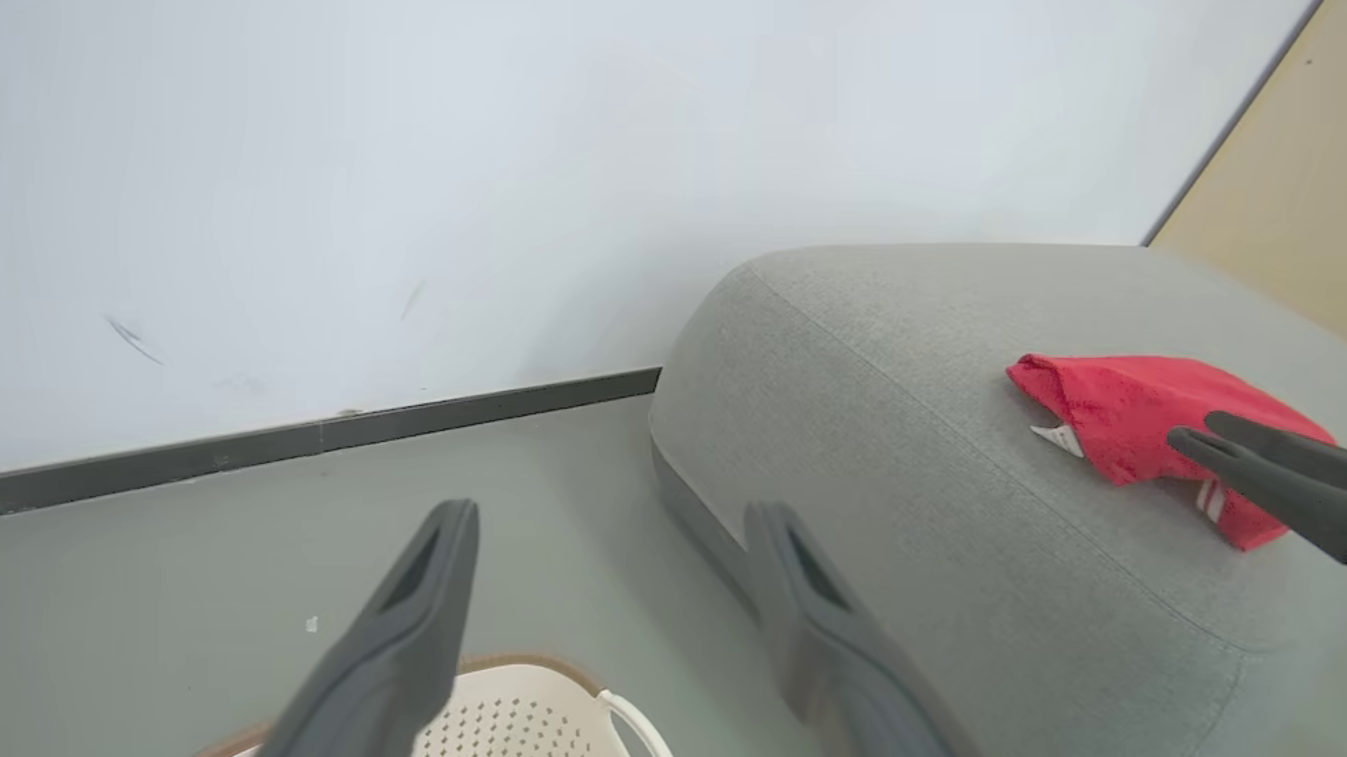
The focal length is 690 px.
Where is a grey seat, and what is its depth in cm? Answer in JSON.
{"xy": [1115, 641], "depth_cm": 41.2}
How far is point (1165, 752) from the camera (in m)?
0.405
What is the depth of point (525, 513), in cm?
78.8
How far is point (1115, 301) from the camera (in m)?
0.688
